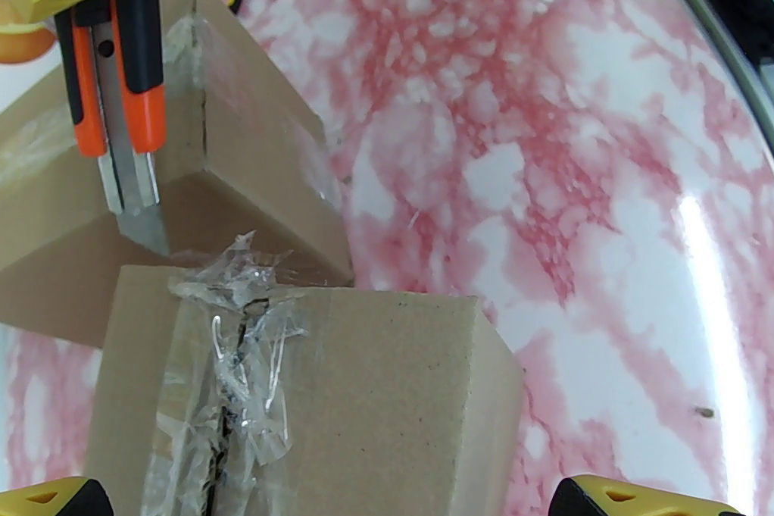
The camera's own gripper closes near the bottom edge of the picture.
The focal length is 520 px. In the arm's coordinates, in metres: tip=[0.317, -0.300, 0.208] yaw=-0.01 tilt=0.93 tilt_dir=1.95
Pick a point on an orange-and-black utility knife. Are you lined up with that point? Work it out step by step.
Orange-and-black utility knife: pixel (124, 101)
Spot straight below the gripper: (468, 459)
Error right in the picture: about -0.048 m
Error up in the picture: about 0.102 m
Picture right, in the arm's axes = (cos(yaw), sin(yaw)) = (cos(-0.01), sin(-0.01)) = (1.000, -0.010)
Picture up, in the arm's axes = (-sin(yaw), cos(yaw)) = (0.010, 1.000)
Move = error right * picture right + error up * picture up = -0.048 * (1.000, -0.010) + 0.102 * (0.010, 1.000) = (-0.047, 0.102) m
Target = tip + move = (0.317, -0.300) + (-0.047, 0.102) = (0.270, -0.198) m
Distance to move = sqrt((-0.047)^2 + 0.102^2) = 0.112 m
Lined up (within 0.02 m)? 0.112 >= 0.02, so no
